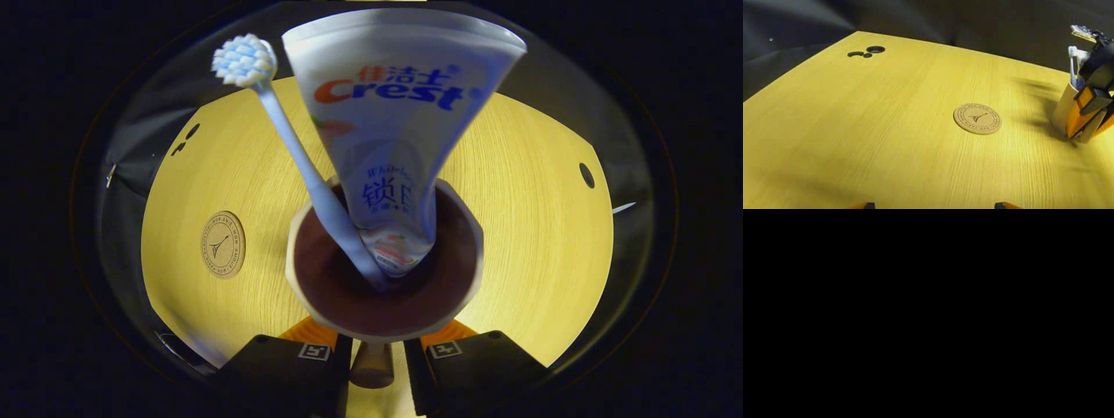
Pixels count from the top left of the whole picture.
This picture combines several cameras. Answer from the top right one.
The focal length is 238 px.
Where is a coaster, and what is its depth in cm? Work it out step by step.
Pixel: (976, 118)
Edges: (953, 112), (1000, 125)
Apparent size = √((1000 - 953)² + (125 - 112)²) = 49 px
Physical size ≈ 9.4 cm
Distance = focal length · physical size / apparent size = 238 · 9.4 / 49 = 45.7 cm
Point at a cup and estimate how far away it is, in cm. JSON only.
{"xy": [1063, 102], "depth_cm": 41.3}
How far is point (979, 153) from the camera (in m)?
0.365
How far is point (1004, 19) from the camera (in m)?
0.639
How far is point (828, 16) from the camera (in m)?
0.689
